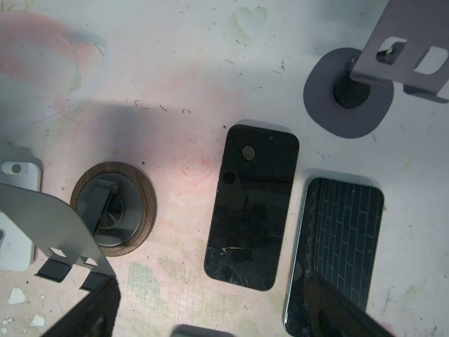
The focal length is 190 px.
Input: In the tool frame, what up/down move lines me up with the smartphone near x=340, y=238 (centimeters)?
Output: It's 4.9 cm down in the gripper's frame.
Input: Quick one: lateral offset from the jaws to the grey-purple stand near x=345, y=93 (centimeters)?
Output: From here, 13.8 cm right.
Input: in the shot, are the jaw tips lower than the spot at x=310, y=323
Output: No.
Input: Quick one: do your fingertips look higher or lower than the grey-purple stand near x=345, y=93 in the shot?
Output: In the shot, the fingertips appear lower than the grey-purple stand near x=345, y=93.
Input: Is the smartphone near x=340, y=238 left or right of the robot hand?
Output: Easy: right.
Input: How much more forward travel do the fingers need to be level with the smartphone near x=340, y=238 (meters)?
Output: Approx. 0.079 m.
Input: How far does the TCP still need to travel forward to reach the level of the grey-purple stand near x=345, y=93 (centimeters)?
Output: Looks like 14.5 cm.
